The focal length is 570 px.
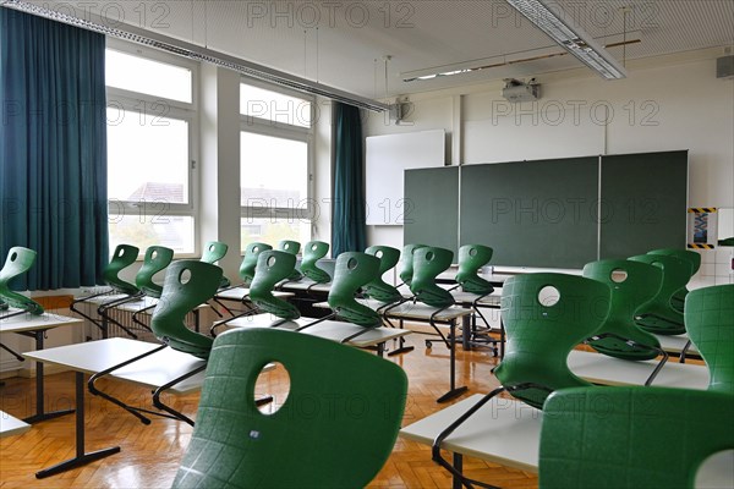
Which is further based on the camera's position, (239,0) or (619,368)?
(239,0)

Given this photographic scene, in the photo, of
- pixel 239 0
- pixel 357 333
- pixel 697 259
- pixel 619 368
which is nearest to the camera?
pixel 619 368

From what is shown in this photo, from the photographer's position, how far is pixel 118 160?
6.18 m

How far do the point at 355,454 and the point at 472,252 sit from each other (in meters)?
4.48

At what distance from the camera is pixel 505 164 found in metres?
7.50

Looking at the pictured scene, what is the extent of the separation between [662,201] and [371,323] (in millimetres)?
4413

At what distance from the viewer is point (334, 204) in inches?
344

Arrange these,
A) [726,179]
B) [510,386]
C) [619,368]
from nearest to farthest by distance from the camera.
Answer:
[510,386] → [619,368] → [726,179]

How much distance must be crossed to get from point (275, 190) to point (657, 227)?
4905mm

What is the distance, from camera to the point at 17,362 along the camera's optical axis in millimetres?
5078

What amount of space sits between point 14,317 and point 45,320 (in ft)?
0.98

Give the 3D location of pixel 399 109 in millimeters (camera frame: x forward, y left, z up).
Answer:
(8484, -479, 1995)

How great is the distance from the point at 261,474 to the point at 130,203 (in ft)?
18.9

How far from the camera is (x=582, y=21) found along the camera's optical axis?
5.54 metres

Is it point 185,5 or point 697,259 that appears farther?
point 185,5

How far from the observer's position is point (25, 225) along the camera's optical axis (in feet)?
16.8

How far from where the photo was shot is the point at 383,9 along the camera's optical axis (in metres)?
5.25

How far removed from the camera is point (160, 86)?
260 inches

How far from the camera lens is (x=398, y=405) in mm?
1048

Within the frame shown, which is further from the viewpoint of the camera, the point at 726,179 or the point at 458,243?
the point at 458,243

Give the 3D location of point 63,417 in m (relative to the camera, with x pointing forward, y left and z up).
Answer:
(4.01, 2.12, -1.21)

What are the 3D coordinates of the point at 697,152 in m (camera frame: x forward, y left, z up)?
(6.48, -3.73, 1.04)

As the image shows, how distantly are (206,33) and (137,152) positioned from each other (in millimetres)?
1538
